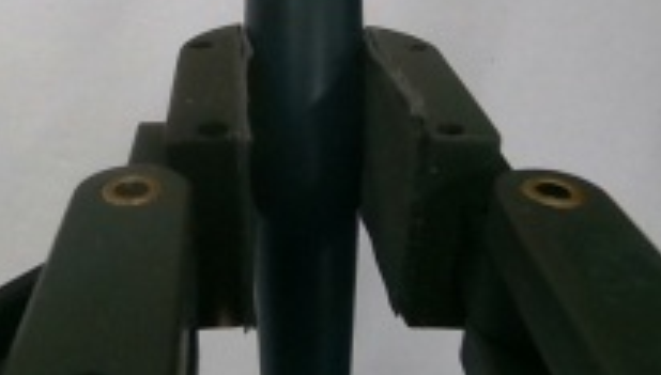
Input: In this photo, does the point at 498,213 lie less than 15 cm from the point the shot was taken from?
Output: Yes.
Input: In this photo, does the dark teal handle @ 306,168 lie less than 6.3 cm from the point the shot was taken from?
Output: No.
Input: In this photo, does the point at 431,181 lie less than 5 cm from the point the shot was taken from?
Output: No.
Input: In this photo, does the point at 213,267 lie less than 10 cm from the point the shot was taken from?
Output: Yes.
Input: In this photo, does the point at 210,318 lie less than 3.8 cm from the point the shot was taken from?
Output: No.
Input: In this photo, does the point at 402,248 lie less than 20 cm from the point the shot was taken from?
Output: Yes.
